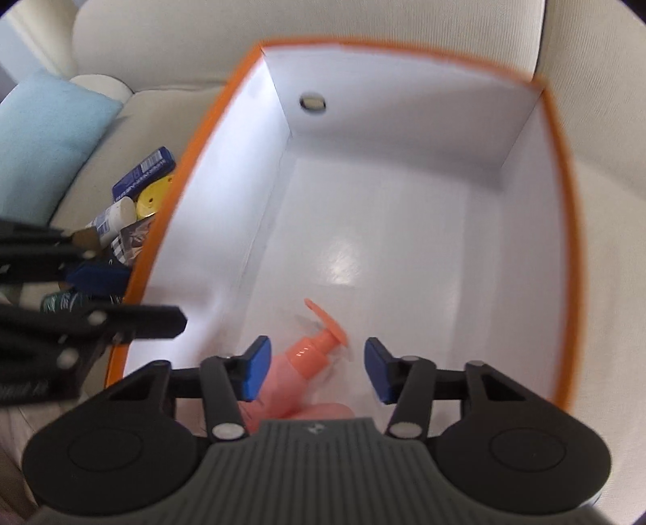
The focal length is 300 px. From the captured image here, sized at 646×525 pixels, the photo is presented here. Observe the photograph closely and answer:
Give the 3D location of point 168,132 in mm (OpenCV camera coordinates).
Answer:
(-223, -202, 336)

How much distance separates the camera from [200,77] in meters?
0.332

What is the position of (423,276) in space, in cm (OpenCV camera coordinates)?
(6.8, -0.2, 20.9)

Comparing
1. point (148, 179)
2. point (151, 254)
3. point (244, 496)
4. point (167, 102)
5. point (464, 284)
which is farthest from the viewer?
point (167, 102)

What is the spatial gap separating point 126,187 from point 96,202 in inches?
3.32

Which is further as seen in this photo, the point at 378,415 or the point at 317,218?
the point at 317,218

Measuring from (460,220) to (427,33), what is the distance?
8.32 inches

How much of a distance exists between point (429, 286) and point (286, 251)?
0.367 ft

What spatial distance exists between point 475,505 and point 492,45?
0.365 m

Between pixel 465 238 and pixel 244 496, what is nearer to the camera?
pixel 244 496

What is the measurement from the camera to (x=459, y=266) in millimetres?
205

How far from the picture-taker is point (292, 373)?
197 millimetres

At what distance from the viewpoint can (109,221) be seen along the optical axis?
0.911 feet

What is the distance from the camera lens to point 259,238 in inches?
9.53

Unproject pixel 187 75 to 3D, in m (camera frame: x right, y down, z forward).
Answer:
(-0.210, -0.301, 0.332)

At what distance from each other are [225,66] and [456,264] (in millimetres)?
377

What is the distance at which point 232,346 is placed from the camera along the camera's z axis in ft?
0.713

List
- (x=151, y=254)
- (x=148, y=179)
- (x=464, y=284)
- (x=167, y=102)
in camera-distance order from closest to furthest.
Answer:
(x=151, y=254) → (x=464, y=284) → (x=148, y=179) → (x=167, y=102)

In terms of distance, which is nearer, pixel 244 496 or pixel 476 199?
pixel 244 496

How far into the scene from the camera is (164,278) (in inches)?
6.50

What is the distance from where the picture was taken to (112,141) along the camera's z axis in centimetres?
37.5

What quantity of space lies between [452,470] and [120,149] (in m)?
0.528

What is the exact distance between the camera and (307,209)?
242mm
